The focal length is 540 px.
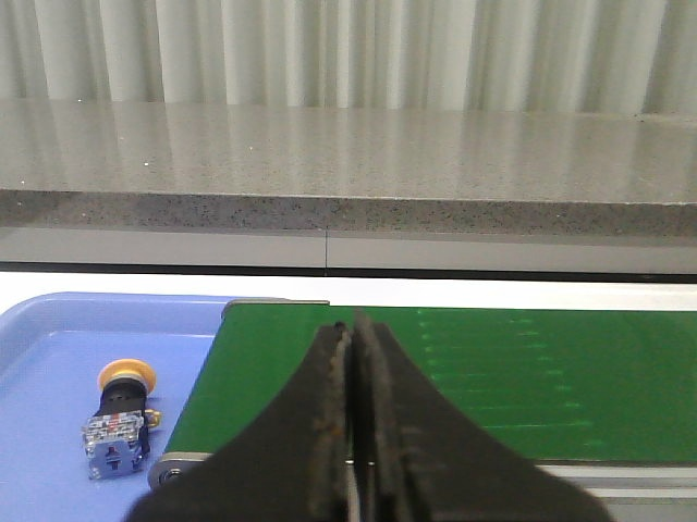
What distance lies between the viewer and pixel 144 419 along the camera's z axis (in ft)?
1.144

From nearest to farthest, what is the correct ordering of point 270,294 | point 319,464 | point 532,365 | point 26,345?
point 319,464 → point 532,365 → point 26,345 → point 270,294

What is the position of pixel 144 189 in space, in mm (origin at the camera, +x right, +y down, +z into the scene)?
(-216, -52, 569)

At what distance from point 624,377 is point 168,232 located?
17.82 inches

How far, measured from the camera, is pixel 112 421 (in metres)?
0.337

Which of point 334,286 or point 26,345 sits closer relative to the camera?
point 26,345

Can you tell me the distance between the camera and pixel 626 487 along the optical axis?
0.271 meters

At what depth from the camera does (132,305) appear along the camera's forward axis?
47.6cm

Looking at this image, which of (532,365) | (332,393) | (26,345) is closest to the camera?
(332,393)

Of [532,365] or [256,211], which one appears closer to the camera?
[532,365]

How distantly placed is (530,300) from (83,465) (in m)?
0.421

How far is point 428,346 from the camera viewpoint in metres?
0.356

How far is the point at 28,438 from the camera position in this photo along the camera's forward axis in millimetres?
363

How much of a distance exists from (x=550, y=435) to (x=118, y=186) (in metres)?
0.483

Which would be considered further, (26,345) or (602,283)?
(602,283)

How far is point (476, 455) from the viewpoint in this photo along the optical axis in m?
0.064

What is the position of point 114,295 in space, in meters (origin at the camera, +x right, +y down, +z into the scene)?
(-0.210, 0.050, 0.484)

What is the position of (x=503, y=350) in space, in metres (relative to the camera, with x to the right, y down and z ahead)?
(0.101, 0.073, 0.352)

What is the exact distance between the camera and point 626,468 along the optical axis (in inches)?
10.53

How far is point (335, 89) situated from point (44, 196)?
1.998 feet

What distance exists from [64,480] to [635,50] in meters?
1.093

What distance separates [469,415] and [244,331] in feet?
0.524

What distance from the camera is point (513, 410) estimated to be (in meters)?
0.300
